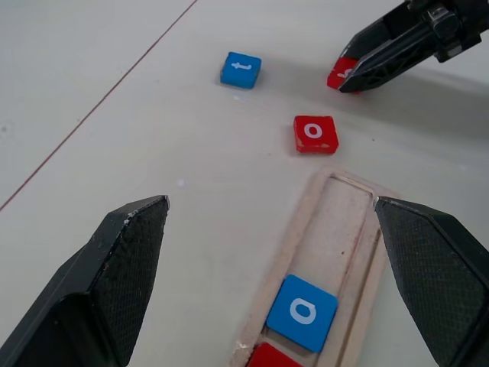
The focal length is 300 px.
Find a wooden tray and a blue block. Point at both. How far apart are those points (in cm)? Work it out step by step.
Wooden tray: at (333, 248), depth ≈ 18.7 cm
Blue block: at (301, 315), depth ≈ 15.9 cm
Difference in the image plane ≈ 3.9 cm
Depth difference = 18.7 - 15.9 = 2.8 cm
Total distance = sqrt(difference in the image plane^2 + depth difference^2) = sqrt(3.9^2 + 2.8^2) = 4.8 cm
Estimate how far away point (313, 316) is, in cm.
15.9
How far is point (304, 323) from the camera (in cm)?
15.7
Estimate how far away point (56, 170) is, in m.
0.202
